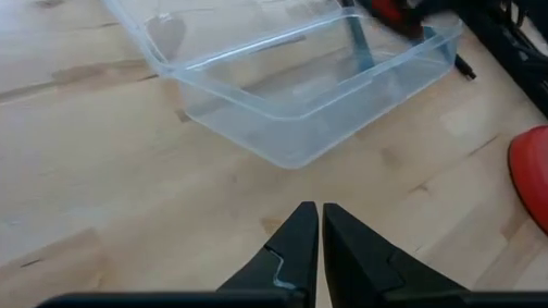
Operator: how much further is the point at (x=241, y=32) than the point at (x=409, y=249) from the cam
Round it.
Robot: ~5 cm
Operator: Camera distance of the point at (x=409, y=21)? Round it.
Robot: ~28 cm
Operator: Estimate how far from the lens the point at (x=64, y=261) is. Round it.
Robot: ~20 cm
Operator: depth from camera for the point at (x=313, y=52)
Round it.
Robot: ~35 cm
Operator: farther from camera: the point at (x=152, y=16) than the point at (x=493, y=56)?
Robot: no
